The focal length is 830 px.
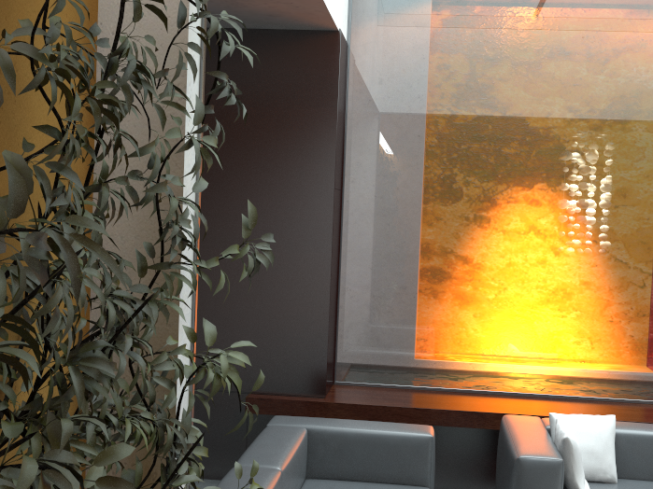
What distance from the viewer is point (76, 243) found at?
4.07 ft

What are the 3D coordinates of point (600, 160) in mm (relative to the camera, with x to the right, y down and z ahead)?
(1882, -581, 5639)

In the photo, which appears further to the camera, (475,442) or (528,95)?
(528,95)

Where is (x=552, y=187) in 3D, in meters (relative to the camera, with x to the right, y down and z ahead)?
(1.56, -0.40, 5.69)

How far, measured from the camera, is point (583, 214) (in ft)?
18.6

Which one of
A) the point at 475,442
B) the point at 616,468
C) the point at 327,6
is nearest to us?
the point at 616,468

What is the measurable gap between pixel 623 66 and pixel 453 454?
2.86 meters

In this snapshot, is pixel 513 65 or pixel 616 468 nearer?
pixel 616 468

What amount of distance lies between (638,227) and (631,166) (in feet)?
1.38

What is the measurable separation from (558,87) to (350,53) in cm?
146

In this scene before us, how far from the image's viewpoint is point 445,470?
5362mm

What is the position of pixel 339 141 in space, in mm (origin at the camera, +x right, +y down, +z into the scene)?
(90, -695, 5604)

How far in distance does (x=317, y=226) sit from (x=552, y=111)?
1.82m

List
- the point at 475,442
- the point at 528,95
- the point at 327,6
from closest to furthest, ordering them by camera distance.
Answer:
the point at 327,6
the point at 475,442
the point at 528,95

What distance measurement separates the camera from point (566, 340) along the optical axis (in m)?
5.70

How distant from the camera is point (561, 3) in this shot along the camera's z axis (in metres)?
5.64

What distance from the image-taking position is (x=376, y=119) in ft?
19.1

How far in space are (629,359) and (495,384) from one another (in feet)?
3.06

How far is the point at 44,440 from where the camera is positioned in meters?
1.59

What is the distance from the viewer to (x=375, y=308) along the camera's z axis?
231 inches

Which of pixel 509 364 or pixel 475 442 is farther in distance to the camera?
pixel 509 364

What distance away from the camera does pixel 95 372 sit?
1632 mm

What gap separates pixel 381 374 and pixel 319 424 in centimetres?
145
